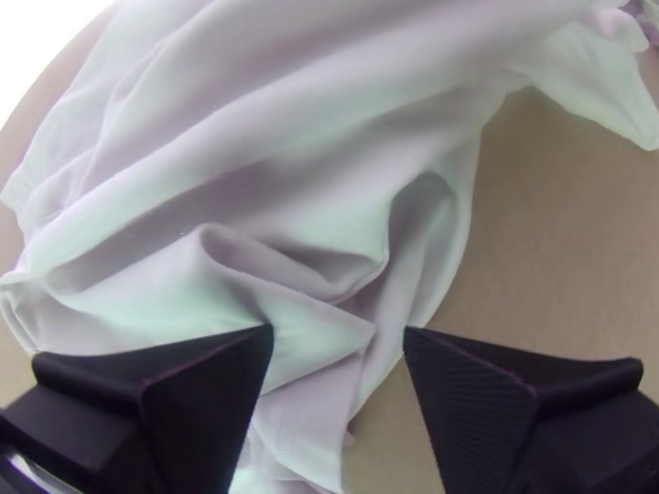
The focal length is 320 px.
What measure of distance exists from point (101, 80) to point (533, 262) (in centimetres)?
31.5

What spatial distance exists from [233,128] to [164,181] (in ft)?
0.10

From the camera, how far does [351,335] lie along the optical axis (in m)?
0.12

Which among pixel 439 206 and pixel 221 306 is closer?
pixel 221 306

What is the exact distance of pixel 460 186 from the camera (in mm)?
133

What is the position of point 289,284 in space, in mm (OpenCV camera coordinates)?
(-14, 13, 113)

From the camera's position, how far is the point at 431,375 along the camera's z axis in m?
0.09

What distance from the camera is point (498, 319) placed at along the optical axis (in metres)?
0.16

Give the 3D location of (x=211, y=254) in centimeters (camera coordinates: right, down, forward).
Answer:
(-3.9, 0.2, 9.9)

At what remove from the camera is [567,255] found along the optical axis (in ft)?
0.52

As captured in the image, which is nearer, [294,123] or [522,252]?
[294,123]

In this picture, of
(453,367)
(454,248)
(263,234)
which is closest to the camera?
(453,367)

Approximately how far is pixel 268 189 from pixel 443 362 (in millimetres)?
81

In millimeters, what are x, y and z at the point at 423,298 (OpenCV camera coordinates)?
(43, 23, 138)

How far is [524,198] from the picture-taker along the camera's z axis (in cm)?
15.9

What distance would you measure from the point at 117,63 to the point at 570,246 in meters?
0.33

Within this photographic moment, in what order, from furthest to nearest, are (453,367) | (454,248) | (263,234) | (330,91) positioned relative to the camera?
(454,248) → (263,234) → (330,91) → (453,367)

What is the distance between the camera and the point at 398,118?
10.4 centimetres

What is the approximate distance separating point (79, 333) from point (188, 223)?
11.7 cm

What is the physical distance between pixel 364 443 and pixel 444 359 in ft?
0.36

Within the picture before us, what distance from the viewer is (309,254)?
0.390 feet

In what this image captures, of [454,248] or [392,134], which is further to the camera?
[454,248]

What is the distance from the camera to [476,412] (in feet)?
0.19
